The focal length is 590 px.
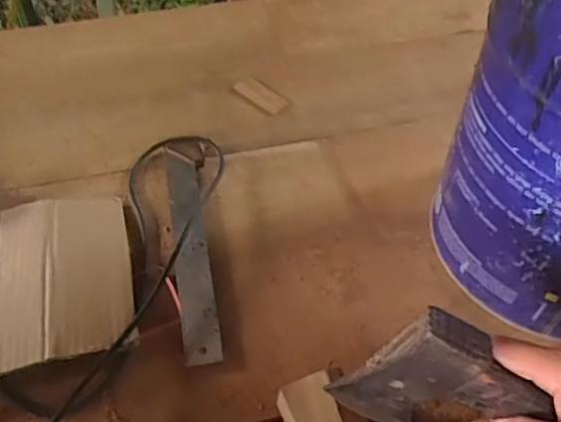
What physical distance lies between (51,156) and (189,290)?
10.99 inches

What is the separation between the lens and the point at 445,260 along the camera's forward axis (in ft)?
2.097

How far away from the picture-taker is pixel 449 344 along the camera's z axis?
0.341 meters

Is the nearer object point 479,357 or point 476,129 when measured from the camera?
point 479,357

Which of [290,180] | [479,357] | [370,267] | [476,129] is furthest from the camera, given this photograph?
[290,180]

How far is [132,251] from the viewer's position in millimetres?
637

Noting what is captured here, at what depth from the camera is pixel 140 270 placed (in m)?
0.625

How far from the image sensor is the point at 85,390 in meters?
0.541

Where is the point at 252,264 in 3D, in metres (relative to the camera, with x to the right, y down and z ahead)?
(-0.031, 0.057, 0.636)

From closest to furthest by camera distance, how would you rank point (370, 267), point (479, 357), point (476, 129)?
point (479, 357) < point (476, 129) < point (370, 267)

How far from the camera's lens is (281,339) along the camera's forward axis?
0.586 metres

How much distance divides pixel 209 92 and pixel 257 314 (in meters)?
0.360

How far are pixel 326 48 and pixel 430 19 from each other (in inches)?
7.09

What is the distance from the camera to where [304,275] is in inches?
24.93

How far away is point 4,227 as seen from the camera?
64.3 centimetres

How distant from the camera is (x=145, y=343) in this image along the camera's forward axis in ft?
1.856

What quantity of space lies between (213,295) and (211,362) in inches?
2.93

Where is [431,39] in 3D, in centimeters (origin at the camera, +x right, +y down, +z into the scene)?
(22.8, -26.0, 89.3)

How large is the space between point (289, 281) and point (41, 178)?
0.342 metres

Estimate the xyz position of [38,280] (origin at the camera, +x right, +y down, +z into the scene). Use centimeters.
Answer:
(-24.3, 6.9, 59.1)

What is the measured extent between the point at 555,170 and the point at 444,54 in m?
0.466

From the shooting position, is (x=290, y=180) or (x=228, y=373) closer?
(x=228, y=373)

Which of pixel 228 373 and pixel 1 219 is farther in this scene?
pixel 1 219
